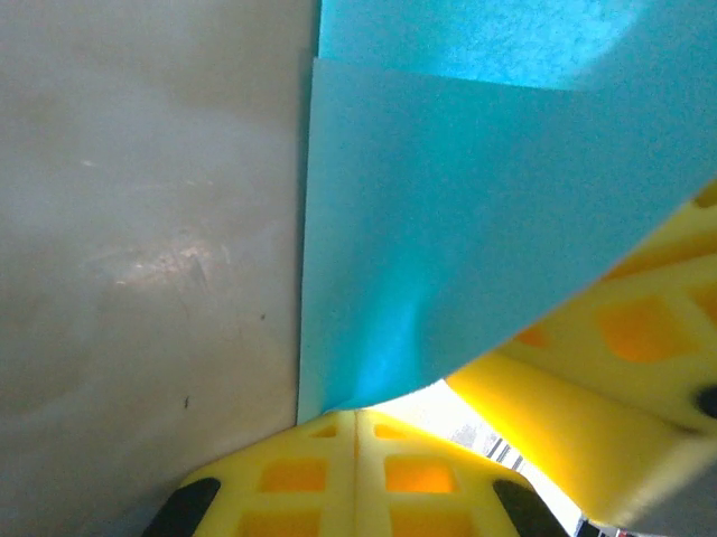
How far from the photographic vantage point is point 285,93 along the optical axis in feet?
0.200

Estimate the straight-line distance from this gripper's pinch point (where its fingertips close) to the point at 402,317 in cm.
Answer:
3.1

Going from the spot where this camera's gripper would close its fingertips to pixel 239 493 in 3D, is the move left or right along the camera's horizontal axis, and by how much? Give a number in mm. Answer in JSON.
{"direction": "left", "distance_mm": 16}

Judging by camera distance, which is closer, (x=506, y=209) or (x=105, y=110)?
(x=105, y=110)

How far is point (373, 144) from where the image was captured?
0.068 meters

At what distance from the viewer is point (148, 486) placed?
0.062 meters

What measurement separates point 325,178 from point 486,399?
46 millimetres

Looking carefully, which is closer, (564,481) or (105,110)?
(105,110)

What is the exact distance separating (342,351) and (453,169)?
0.124 feet

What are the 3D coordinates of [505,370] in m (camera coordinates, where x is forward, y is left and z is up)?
(0.068, -0.024, -0.015)

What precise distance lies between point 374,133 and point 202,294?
0.115ft

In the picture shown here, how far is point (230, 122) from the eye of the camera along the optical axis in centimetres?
5.6

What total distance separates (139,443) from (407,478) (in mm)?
42

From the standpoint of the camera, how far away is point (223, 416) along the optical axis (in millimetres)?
69

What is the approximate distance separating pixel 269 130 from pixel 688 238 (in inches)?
2.59

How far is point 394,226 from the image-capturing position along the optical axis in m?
0.074

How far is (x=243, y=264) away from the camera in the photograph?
0.064m

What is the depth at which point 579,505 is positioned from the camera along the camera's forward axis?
7.2 cm

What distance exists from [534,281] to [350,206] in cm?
3.1

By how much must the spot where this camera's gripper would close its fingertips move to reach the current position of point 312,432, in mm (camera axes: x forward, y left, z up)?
(-14, 8, 5)

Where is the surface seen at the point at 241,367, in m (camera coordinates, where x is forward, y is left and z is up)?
(0.069, 0.017, -0.015)

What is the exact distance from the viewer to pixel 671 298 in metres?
0.062

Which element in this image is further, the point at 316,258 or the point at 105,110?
the point at 316,258

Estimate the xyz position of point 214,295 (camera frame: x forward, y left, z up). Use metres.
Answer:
(0.061, 0.019, -0.003)
